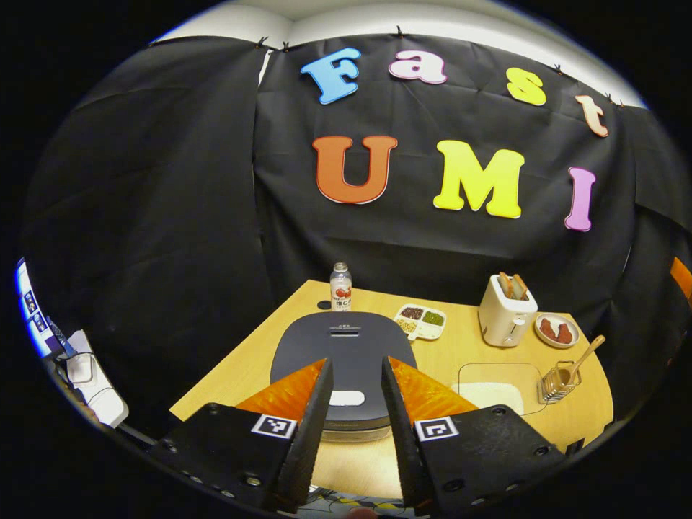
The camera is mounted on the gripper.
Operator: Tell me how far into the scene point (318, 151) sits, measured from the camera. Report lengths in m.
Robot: 0.791 m
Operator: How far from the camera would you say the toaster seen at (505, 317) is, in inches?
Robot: 18.1 in
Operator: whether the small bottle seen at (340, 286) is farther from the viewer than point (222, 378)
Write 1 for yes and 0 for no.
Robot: 1
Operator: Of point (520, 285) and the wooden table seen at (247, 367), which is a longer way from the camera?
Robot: Point (520, 285)
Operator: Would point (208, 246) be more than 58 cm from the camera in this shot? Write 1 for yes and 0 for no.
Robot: 1
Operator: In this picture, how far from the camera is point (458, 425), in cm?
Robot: 5.6 cm
